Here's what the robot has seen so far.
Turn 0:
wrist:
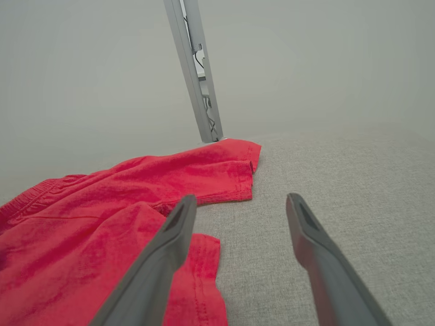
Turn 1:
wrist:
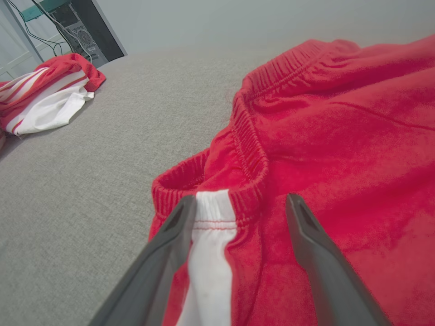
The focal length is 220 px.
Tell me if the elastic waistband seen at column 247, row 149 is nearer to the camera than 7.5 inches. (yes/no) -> Yes.
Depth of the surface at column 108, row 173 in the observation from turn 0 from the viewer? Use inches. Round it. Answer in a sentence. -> From where the picture was taken, the surface at column 108, row 173 in the observation from turn 0 is about 12 inches away.
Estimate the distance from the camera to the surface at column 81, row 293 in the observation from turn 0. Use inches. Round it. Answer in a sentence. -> The picture puts the surface at column 81, row 293 in the observation from turn 0 at a depth of 7 inches.
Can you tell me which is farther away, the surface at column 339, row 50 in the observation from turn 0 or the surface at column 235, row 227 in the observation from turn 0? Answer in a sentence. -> Seen from the camera, of the surface at column 339, row 50 in the observation from turn 0 and the surface at column 235, row 227 in the observation from turn 0 the further one is the surface at column 339, row 50 in the observation from turn 0.
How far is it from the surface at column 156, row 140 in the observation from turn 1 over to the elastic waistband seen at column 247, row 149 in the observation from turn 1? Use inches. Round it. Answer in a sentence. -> The direct distance between the surface at column 156, row 140 in the observation from turn 1 and the elastic waistband seen at column 247, row 149 in the observation from turn 1 works out to 4 inches.
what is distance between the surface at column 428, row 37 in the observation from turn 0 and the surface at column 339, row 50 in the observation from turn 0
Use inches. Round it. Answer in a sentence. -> The direct distance between the surface at column 428, row 37 in the observation from turn 0 and the surface at column 339, row 50 in the observation from turn 0 works out to 9 inches.
